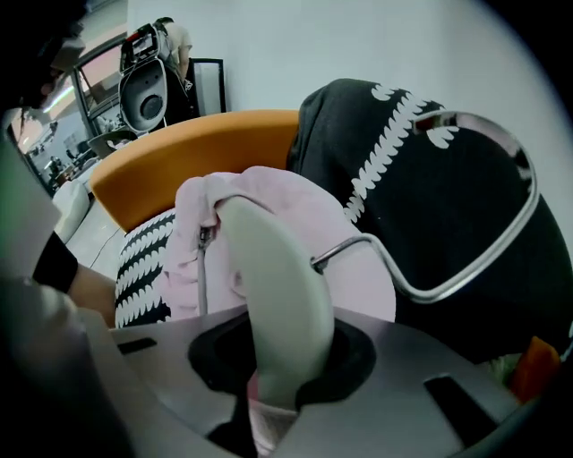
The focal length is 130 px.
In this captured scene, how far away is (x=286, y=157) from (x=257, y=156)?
0.268 feet

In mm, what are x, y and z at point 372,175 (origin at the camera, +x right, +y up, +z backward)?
(150, 96, -201)

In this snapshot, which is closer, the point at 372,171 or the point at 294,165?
the point at 372,171

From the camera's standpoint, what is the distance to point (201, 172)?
26.9 centimetres

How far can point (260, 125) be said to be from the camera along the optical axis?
26.0 cm

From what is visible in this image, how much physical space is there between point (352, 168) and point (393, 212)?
11.4cm

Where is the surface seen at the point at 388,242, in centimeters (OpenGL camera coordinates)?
(16.9, -1.9, -19.3)

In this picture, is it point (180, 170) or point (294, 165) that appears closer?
point (180, 170)

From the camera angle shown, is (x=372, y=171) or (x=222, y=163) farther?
(x=222, y=163)

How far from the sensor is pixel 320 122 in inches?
10.42

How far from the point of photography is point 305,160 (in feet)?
1.07

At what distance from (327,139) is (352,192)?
138 millimetres

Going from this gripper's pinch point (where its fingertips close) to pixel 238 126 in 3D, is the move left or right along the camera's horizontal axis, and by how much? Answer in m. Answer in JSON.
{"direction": "left", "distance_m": 0.098}

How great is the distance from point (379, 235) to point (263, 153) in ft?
1.04

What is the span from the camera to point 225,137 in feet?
0.79

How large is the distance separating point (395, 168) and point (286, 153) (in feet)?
0.87

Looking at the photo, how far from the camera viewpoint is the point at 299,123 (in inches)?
11.16

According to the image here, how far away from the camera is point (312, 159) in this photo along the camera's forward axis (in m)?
0.31

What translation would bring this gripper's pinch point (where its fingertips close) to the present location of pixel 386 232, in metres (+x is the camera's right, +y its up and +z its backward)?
(0.173, 0.052, -0.088)

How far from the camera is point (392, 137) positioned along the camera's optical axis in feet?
0.52

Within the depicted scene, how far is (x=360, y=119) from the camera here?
0.634 feet

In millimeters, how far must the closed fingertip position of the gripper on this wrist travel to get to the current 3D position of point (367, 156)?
258

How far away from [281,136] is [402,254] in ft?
1.17

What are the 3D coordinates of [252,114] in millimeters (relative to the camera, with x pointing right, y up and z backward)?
(-81, 276, -253)
